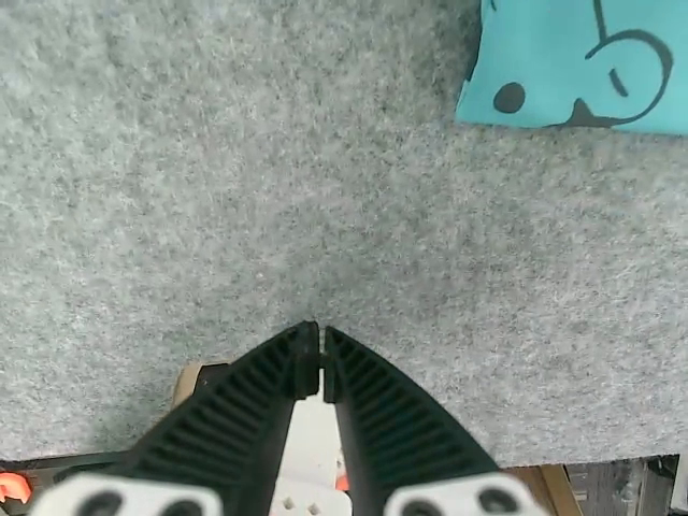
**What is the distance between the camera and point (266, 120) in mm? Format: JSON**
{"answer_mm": 181}

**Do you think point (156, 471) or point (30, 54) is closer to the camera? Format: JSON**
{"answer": "point (156, 471)"}

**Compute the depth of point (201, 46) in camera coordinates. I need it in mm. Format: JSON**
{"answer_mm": 170}

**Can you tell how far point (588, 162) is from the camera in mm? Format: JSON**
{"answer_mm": 183}

